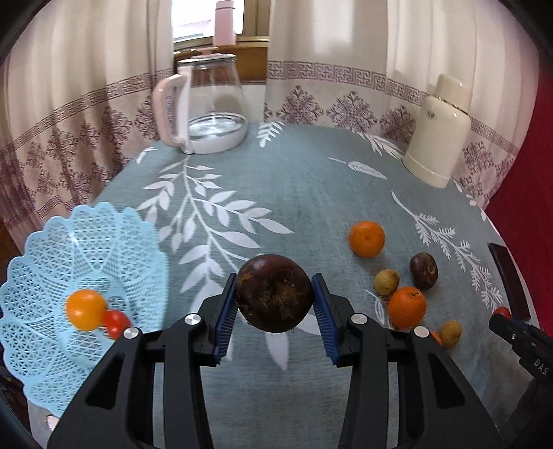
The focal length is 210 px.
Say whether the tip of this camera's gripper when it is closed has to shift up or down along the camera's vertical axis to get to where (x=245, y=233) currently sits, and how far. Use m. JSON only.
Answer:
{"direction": "up", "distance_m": 0.027}

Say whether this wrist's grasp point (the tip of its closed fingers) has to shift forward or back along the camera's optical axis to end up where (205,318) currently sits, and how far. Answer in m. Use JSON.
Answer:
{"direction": "back", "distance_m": 0.052}

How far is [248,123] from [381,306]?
489 millimetres

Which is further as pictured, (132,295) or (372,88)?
(372,88)

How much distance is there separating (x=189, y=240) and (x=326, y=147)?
324 mm

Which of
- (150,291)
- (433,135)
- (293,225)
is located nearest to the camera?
(150,291)

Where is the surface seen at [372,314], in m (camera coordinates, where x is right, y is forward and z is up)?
(0.091, 0.170, -0.082)

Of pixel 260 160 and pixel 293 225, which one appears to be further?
pixel 260 160

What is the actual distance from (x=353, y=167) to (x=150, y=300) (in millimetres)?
362

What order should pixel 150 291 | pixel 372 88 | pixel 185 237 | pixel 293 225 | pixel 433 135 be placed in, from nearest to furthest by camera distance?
pixel 150 291 < pixel 185 237 < pixel 293 225 < pixel 433 135 < pixel 372 88

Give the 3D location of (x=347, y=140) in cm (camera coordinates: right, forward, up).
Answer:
(17.0, 44.7, 20.1)

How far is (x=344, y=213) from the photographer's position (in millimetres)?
266

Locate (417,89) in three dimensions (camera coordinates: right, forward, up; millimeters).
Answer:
(421, 422, 403)

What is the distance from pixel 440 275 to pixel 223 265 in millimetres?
257

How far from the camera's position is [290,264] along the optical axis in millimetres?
107

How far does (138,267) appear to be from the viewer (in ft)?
0.563

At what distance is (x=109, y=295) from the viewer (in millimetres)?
155

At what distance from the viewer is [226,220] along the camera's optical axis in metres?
0.246

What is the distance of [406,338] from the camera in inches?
2.52

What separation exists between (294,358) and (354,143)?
45.2 cm

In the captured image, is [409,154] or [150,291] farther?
[409,154]

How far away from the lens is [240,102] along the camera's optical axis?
0.383 meters

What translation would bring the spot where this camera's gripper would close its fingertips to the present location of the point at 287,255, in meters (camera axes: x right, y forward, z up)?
(0.014, 0.086, 0.005)

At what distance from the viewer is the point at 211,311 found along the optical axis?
0.274 feet

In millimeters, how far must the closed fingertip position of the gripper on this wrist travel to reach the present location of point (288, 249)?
93

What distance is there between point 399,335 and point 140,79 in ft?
2.184

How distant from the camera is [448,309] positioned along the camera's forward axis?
6.53 inches
